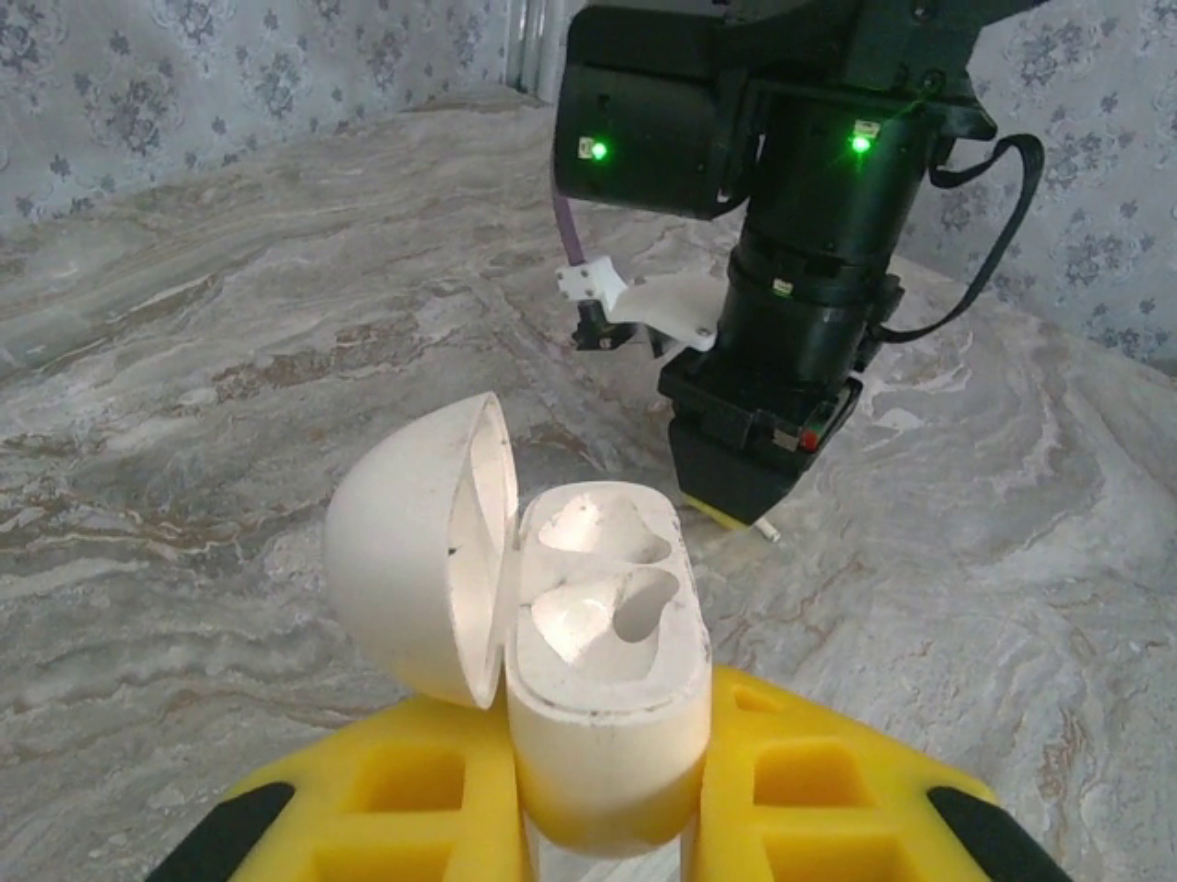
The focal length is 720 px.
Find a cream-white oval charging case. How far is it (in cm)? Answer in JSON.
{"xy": [585, 596], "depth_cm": 7.8}
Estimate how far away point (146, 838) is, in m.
0.23
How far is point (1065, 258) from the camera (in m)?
0.63
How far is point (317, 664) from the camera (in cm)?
27.7
